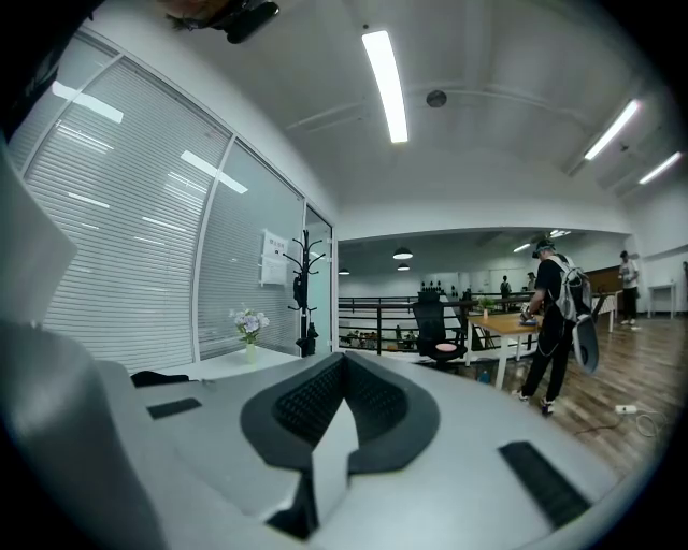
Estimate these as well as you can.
For this image, determine the depth of pixel (454, 182).
A: 7 ft
B: 3 ft
C: 5 ft
=> A
Which lies at a shorter distance from the camera: pixel (264, 367) or pixel (247, 273)?
A: pixel (247, 273)
B: pixel (264, 367)
=> B
Compute the norm of the vector from pixel (283, 213) to pixel (454, 182).
A: 5 ft
B: 9 ft
=> B
Work out how far pixel (283, 213) is from the camera's viewpoint.
A: 17 ft
B: 5 ft
C: 30 ft
D: 9 ft
=> B
Where along the depth axis is pixel (455, 353), counting from the camera?
A: 5 ft
B: 8 ft
C: 3 ft
D: 2 ft
=> A
